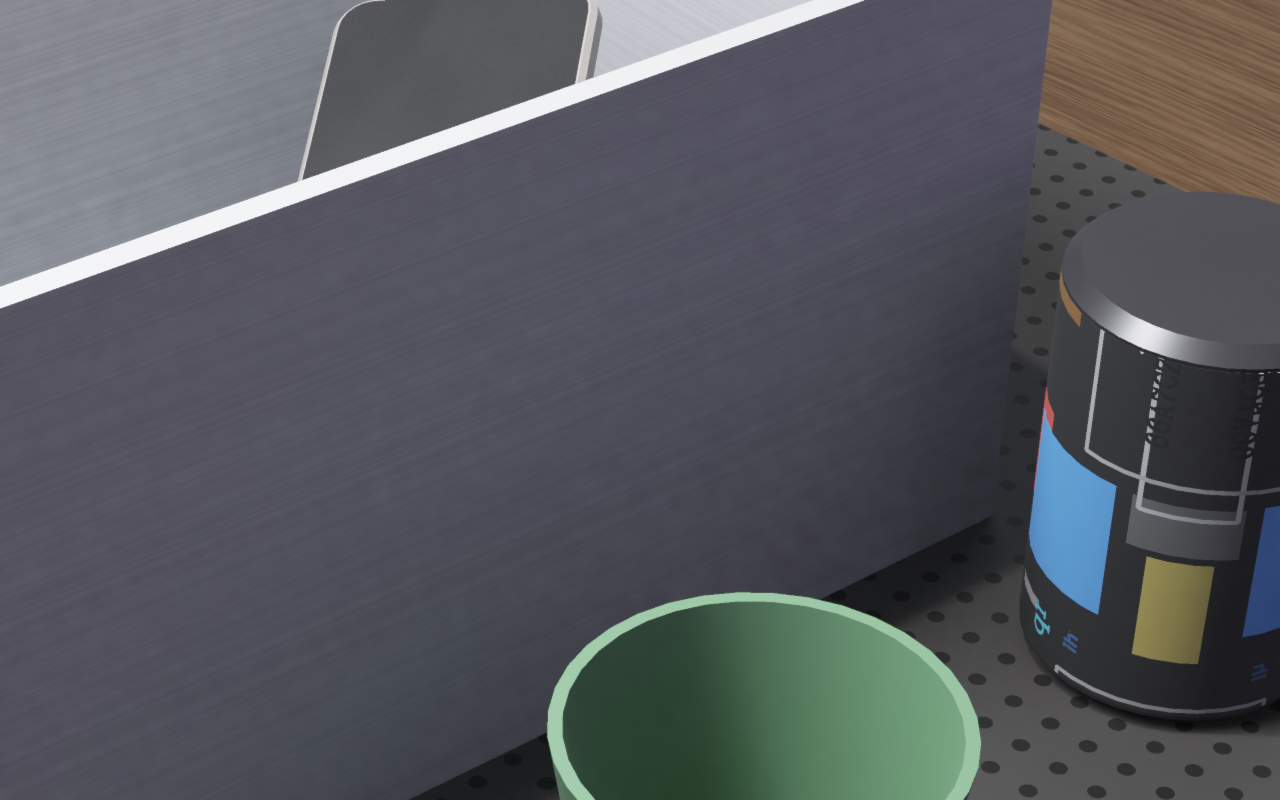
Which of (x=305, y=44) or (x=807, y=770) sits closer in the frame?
(x=807, y=770)

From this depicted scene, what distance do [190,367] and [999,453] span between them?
0.27m

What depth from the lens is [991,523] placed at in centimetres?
80.7

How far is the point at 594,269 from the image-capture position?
668 millimetres

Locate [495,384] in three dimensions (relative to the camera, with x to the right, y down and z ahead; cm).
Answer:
(-3.1, -0.3, 66.5)

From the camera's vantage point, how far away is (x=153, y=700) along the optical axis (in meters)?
0.65

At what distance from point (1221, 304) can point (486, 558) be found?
176mm

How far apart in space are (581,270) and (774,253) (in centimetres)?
5.8

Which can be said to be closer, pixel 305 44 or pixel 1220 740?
pixel 1220 740

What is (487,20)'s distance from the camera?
0.80 meters

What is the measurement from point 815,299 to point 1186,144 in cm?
152.1

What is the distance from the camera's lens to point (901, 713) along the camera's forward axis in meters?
0.64

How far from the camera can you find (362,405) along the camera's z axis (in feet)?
2.11

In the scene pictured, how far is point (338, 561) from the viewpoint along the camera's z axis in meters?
0.66

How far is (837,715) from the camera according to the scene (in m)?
0.66

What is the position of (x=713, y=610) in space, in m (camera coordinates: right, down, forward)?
(0.016, 0.045, 0.650)

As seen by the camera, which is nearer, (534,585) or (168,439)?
(168,439)
